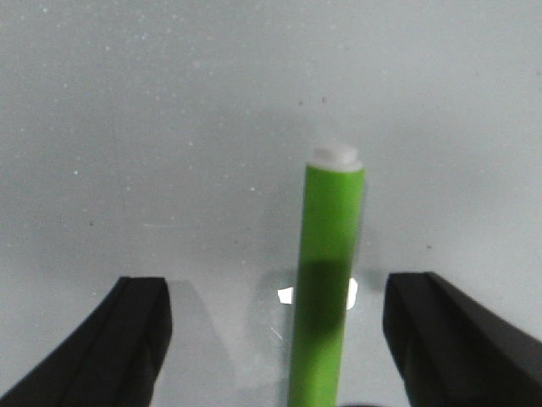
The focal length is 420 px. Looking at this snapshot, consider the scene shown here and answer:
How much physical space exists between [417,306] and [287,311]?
4.6cm

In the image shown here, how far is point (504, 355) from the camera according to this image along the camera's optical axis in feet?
0.242

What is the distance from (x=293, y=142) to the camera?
119 mm

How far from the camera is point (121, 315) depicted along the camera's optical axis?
0.092m

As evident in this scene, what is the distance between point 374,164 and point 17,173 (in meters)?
0.102

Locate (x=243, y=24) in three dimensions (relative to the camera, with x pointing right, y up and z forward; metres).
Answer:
(-0.007, 0.045, 0.111)

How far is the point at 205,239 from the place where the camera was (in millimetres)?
126

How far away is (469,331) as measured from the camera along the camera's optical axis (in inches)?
3.33

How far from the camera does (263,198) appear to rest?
12.3 cm

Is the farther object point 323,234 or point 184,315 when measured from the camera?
point 184,315

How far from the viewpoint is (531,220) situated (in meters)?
0.125

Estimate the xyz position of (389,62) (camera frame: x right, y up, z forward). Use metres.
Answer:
(0.033, 0.036, 0.114)

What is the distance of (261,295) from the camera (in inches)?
5.14

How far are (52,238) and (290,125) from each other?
0.255 ft

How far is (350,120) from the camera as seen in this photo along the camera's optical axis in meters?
0.118

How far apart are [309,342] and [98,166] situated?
3.11 inches

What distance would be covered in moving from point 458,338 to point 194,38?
3.77 inches

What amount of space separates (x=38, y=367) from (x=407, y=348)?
0.077 metres

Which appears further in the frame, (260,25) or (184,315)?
(184,315)

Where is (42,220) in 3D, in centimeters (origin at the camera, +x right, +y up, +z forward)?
(-6.6, -0.8, 12.3)
